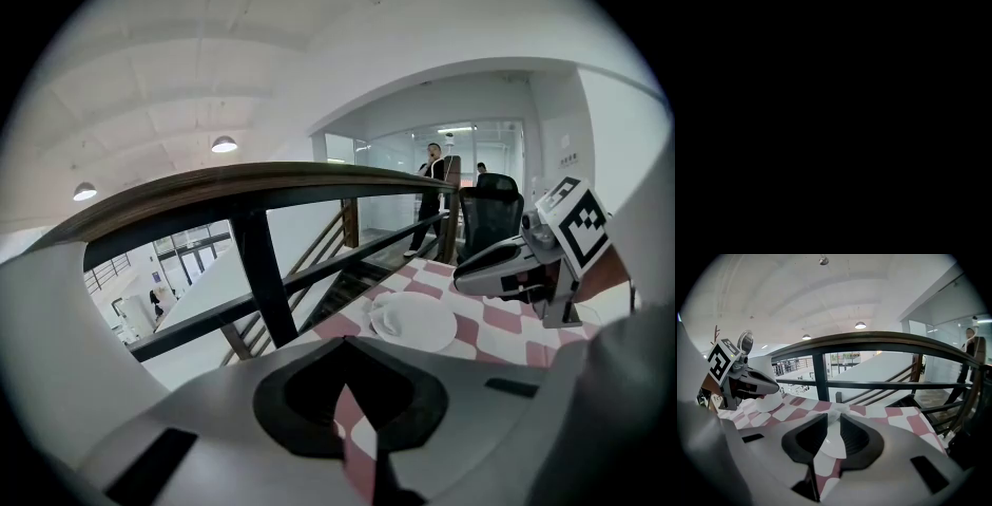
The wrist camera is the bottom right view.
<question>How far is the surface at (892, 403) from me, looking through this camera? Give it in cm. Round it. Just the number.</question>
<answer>156</answer>
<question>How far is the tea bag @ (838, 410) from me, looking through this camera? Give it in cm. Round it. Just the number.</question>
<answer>23</answer>
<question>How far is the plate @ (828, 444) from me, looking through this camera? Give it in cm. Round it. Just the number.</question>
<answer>14</answer>
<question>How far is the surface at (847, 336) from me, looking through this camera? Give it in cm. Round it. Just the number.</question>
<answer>28</answer>
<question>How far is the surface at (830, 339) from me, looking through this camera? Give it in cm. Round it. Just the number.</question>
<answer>30</answer>
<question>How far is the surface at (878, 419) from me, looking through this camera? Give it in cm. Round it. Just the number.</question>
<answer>20</answer>
